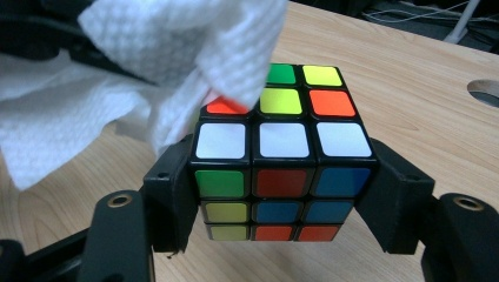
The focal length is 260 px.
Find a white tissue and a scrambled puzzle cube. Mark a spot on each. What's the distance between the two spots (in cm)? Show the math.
White tissue: pixel (194, 45), depth ≈ 7.3 cm
Scrambled puzzle cube: pixel (283, 162), depth ≈ 7.3 cm
Offset across the image ≈ 4.2 cm
Depth offset = 7.3 − 7.3 = 0.0 cm
Total distance = √(offset across the image² + depth offset²) = √(4.2² + 0.0²) = 4.2 cm
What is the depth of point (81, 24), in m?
0.065
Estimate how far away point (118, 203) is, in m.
0.065
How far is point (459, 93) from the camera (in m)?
0.273
